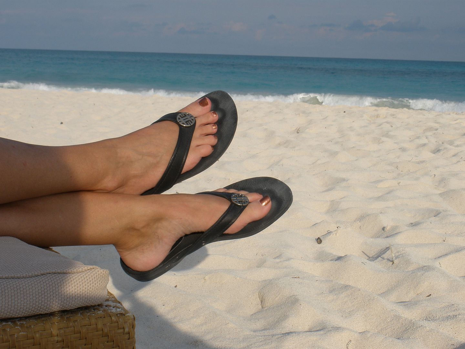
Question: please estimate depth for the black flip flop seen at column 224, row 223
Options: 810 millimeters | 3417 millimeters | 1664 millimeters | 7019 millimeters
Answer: 810 millimeters

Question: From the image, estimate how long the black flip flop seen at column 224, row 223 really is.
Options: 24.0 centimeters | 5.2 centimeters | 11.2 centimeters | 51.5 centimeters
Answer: 24.0 centimeters

